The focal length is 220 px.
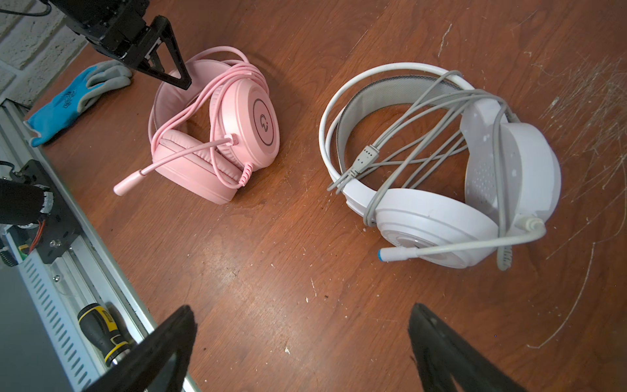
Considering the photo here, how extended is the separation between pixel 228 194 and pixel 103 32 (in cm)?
20.0

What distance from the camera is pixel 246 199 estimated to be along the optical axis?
308mm

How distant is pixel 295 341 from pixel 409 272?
148mm

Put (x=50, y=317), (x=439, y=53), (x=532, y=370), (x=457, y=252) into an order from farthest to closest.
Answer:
1. (x=50, y=317)
2. (x=439, y=53)
3. (x=532, y=370)
4. (x=457, y=252)

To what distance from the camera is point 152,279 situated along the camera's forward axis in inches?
12.27

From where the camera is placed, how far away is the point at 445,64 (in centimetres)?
29.1

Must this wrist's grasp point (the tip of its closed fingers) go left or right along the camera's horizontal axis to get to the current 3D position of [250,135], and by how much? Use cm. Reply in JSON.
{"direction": "left", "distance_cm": 5.1}

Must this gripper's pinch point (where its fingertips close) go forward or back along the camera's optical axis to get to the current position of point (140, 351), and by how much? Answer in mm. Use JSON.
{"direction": "back", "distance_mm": 28}

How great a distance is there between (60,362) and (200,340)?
0.219m

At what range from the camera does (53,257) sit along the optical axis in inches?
13.78

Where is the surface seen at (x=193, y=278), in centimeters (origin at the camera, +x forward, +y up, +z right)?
(29.9, -11.1, -14.5)

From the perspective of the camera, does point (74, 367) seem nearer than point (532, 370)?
No

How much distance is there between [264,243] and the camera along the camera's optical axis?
28.8 cm

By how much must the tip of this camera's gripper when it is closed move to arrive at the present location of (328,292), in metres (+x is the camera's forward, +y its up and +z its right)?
(0.163, -0.060, 0.033)

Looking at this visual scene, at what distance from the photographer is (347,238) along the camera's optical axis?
0.266 meters

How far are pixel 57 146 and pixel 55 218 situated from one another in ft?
0.491

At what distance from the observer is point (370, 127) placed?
29.4 centimetres

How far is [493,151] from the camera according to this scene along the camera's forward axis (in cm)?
18.2

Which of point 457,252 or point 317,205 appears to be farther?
point 317,205

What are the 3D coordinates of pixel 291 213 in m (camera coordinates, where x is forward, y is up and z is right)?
(0.289, -0.027, -0.012)

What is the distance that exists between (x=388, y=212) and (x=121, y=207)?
0.398 m

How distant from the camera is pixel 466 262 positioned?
0.173m

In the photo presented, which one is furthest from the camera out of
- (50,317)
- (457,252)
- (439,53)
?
(50,317)

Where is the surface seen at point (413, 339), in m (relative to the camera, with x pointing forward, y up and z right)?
(0.096, -0.060, 0.049)

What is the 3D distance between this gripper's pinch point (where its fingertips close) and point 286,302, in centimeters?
18.7

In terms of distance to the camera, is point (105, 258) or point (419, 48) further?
point (105, 258)

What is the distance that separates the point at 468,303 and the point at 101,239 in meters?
0.503
